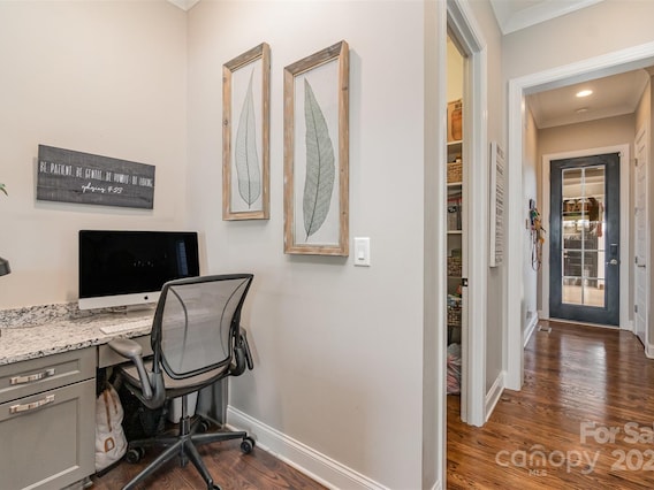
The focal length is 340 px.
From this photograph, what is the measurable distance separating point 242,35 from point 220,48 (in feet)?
0.79

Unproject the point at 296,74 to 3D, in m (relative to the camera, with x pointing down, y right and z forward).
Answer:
(-0.89, -0.16, 1.78)

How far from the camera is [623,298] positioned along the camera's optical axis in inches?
176

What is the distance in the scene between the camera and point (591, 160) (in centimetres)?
473

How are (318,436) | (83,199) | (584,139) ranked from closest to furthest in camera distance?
(318,436) → (83,199) → (584,139)

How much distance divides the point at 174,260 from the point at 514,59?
303cm

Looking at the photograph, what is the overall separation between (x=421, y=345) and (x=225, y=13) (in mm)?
2354

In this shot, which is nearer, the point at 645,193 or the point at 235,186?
the point at 235,186

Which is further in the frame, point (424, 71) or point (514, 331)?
point (514, 331)

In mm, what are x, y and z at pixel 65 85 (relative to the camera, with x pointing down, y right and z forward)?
(-934, -1532, 2012)

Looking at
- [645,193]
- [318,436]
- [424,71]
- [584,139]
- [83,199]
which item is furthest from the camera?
[584,139]

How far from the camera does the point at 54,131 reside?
77.7 inches

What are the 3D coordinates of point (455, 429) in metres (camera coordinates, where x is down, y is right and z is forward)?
(1.16, 0.81, 2.13)

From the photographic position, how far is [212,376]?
1.72 m

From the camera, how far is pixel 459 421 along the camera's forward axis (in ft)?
7.30

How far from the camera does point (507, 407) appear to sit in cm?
241

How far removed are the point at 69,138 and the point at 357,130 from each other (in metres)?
1.72

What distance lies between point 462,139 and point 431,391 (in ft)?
5.29

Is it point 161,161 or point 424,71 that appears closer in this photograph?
point 424,71

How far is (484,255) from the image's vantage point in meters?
2.17

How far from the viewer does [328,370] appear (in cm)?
169

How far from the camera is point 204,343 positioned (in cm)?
167

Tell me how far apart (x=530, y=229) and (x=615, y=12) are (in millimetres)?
2403
